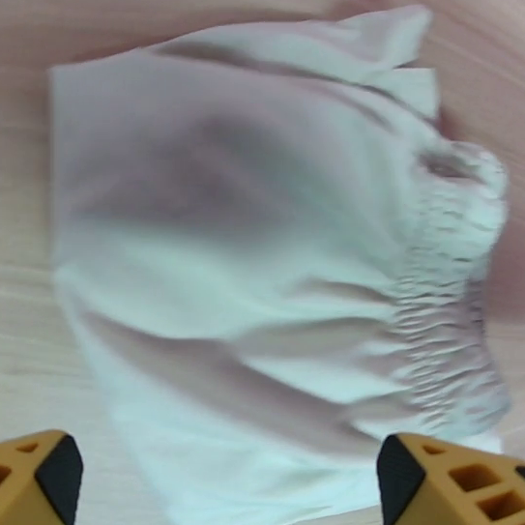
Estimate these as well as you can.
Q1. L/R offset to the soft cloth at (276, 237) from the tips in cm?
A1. right 2 cm

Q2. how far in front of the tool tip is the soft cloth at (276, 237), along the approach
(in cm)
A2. 10 cm

